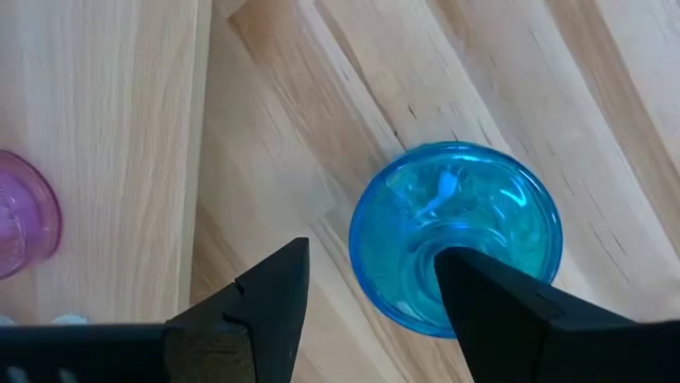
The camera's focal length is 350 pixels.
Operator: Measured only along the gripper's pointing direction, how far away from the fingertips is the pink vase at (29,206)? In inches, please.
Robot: 2.1 in
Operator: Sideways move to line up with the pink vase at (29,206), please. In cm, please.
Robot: left by 16.1 cm
